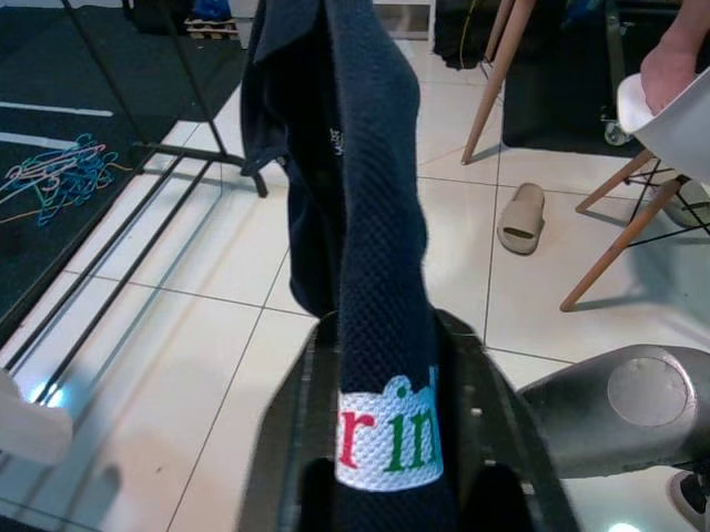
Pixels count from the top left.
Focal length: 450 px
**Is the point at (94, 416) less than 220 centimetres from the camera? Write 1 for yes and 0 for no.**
1

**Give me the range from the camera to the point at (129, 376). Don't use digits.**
One hundred nine centimetres.

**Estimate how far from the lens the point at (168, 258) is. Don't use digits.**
One hundred thirty-two centimetres.

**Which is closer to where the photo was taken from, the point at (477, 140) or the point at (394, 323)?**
The point at (394, 323).

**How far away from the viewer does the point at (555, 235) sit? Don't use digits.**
One hundred twenty-five centimetres.

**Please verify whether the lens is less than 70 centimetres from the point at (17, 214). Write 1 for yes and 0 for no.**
0

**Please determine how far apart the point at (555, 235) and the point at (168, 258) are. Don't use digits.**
One hundred twelve centimetres.

